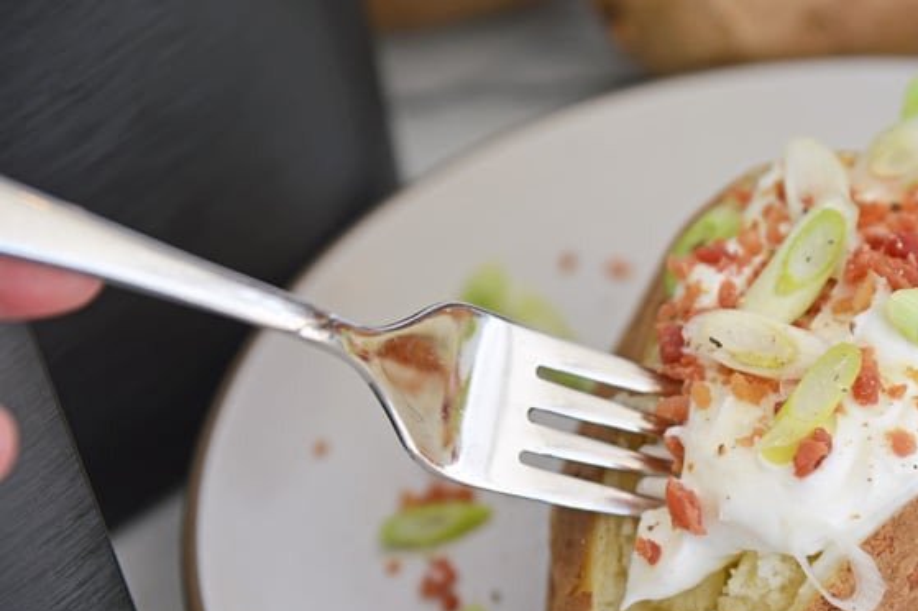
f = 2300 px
From where the picture was taken, the sour cream dollop is about 319 mm away.
Seen from the camera, the sliced green onion located at (752, 342) lies at a depth of 327 mm.
Along the camera's viewing axis, the baked potato located at (887, 519) is 320 mm out.
In camera coordinates, point (120, 340) has a depth of 385 mm.
As for point (9, 401) and point (142, 211), the farther away is point (142, 211).
